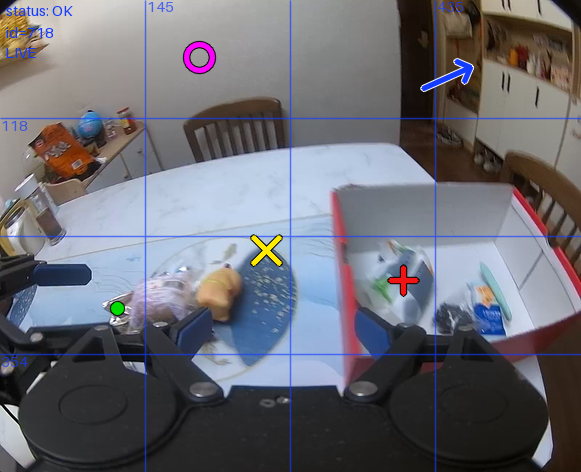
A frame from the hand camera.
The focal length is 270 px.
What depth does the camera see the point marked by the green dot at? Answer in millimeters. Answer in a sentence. I'd say 312 millimeters.
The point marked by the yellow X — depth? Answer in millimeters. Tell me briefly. About 416 millimeters.
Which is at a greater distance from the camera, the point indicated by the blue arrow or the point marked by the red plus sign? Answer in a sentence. I'd go with the point indicated by the blue arrow.
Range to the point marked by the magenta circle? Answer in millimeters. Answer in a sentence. Its depth is about 954 millimeters.
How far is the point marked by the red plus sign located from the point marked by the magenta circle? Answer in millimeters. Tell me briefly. Close to 1240 millimeters.
